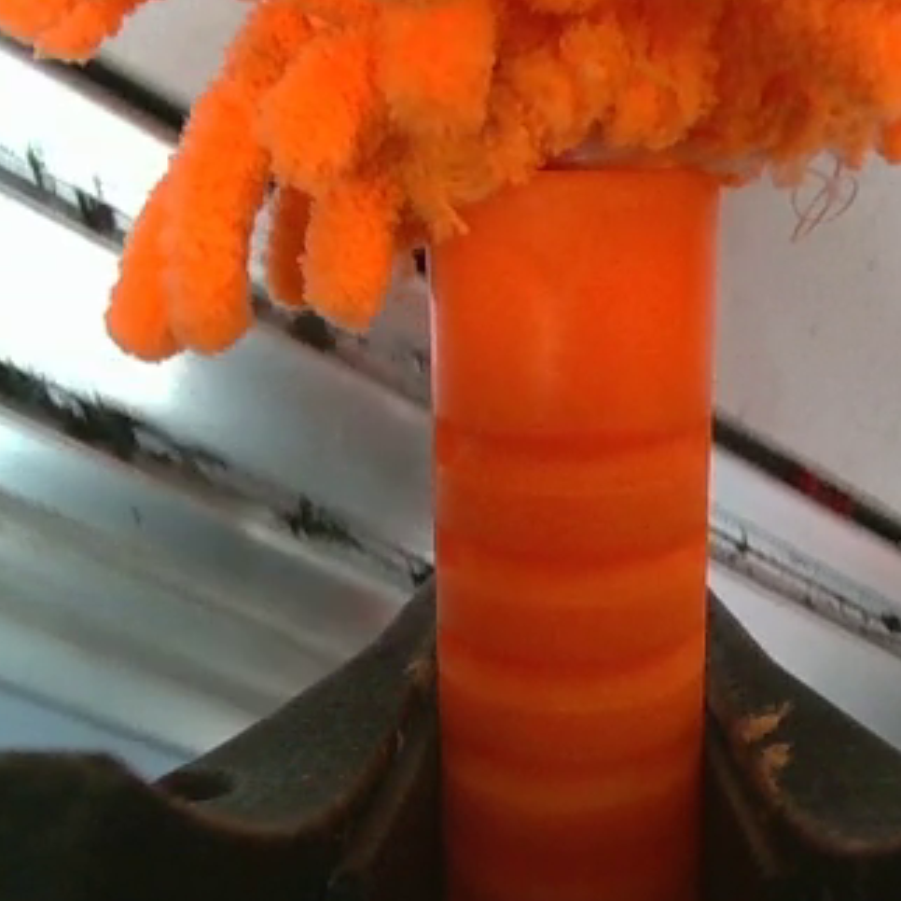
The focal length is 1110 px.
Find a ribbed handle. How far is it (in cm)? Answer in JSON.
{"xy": [572, 298], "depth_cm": 8.5}
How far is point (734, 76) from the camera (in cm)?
7.9
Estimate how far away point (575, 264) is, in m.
0.084
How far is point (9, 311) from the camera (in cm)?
16.3
